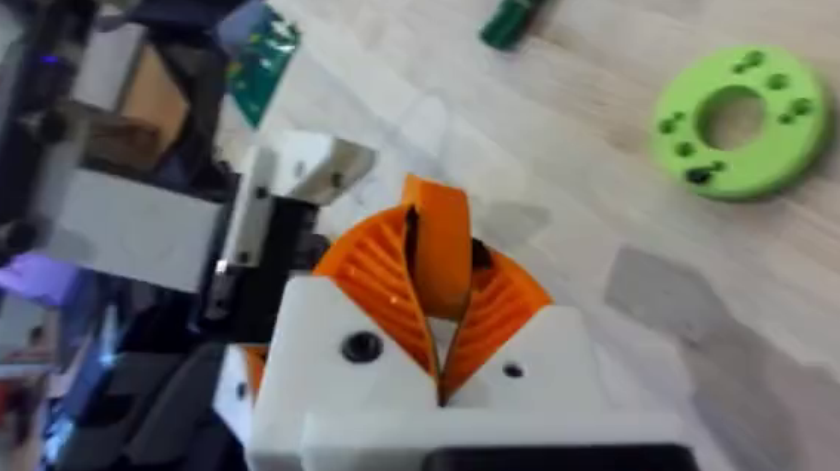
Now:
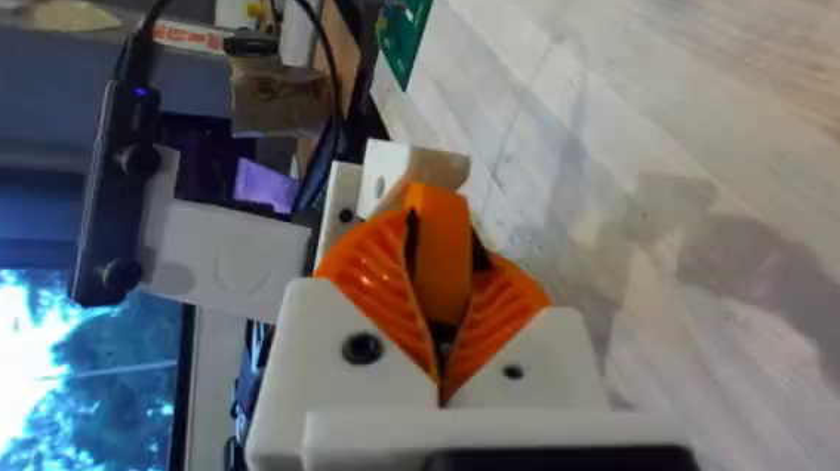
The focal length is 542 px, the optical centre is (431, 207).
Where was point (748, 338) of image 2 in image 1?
[562, 282]
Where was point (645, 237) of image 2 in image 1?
[488, 226]
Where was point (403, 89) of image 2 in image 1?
[254, 126]
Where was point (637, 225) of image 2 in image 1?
[482, 218]
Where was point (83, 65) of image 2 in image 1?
out of view
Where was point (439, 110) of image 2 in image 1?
hidden
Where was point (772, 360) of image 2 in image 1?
[578, 293]
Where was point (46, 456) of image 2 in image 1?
out of view
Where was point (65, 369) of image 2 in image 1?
out of view
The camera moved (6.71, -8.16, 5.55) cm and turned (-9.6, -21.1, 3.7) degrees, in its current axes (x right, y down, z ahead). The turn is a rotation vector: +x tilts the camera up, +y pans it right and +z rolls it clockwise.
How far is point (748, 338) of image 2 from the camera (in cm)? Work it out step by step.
In image 1: (562, 282)
Lens distortion: small
With the camera's turn undone = (562, 282) rotated by (9.6, 21.1, -3.7) degrees = (807, 178)
Shift in y = 178 - 338 = -160 px
Pixels from centre = 178 - 207 = -29 px
Depth = (focal length * move down - pixels from centre * move ahead) / shift = (542 * (-8.16) - (-29) * 5.55) / (-160) = (-4422.72 - (-160.95)) / (-160) = -4261.77 / (-160) = 26.6 cm
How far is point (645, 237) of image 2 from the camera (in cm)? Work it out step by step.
In image 1: (488, 226)
Lens distortion: small
With the camera's turn undone = (488, 226) rotated by (9.6, 21.1, -3.7) degrees = (709, 119)
Shift in y = 119 - 237 = -118 px
Pixels from centre = 119 - 207 = -88 px
Depth = (focal length * move down - pixels from centre * move ahead) / shift = (542 * (-8.16) - (-88) * 5.55) / (-118) = (-4422.72 - (-488.4)) / (-118) = -3934.32 / (-118) = 33.3 cm
